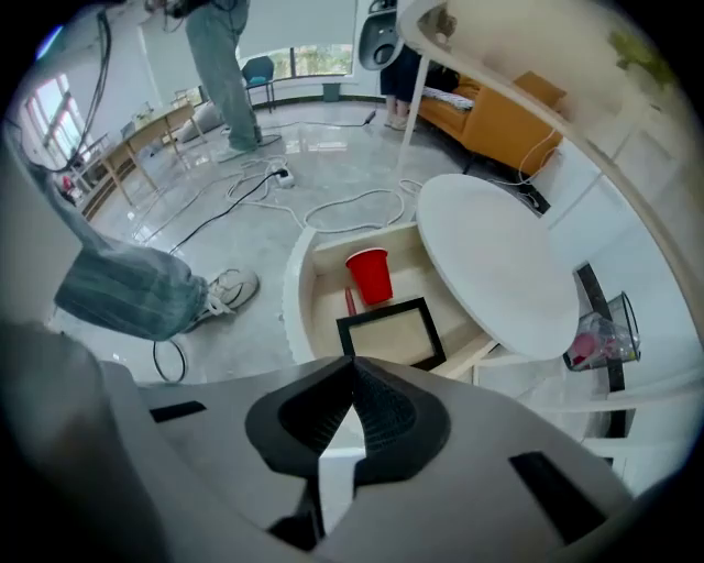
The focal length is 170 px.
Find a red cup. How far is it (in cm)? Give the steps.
Position in the image: (371, 274)
Endpoints: (365, 249), (372, 305)
Size in the image = sqrt((372 - 365)^2 + (305 - 249)^2) = 56 px
Physical size ≈ 9.2 cm
Depth = focal length * physical size / size in the image = 170 * 9.2 / 56 = 27.9 cm
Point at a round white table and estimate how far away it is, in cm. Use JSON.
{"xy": [494, 264], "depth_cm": 22.4}
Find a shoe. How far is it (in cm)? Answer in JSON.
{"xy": [226, 290], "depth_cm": 32.5}
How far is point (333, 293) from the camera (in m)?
0.293
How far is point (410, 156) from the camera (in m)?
0.795
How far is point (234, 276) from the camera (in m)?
0.348
